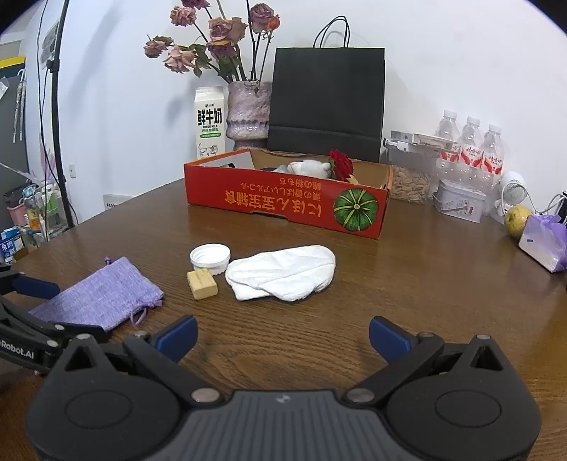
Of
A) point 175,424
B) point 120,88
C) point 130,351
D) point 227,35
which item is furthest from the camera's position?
point 120,88

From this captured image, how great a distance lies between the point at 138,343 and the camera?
0.076m

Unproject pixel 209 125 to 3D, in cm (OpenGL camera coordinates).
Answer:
(-17.4, 30.3, -54.2)

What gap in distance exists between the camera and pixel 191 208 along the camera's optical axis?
412 mm

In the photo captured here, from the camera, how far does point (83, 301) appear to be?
189 millimetres

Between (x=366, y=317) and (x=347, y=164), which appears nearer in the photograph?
(x=366, y=317)

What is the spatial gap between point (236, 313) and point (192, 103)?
75.7 cm

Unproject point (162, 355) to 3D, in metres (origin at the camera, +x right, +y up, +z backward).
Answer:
(-0.038, -0.031, -0.071)

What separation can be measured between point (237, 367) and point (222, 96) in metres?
0.587

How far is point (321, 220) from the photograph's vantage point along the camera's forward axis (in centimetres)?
34.9

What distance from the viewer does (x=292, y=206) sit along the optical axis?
1.166ft

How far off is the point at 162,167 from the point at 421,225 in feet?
2.811

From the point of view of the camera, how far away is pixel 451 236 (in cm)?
36.3

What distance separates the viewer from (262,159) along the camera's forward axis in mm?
573

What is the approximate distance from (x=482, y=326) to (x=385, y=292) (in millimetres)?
105

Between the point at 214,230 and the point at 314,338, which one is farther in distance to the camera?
the point at 214,230

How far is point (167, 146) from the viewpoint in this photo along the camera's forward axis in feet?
2.620

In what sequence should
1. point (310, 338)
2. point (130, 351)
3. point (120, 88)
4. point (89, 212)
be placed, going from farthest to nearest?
point (89, 212) > point (120, 88) > point (310, 338) > point (130, 351)

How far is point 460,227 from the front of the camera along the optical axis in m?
0.398

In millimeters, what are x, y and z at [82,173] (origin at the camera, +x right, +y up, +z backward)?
(-1102, 449, -1074)

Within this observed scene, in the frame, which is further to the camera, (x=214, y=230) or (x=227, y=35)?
(x=227, y=35)

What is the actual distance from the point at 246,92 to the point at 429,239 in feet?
1.580

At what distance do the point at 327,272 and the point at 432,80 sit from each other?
562 mm
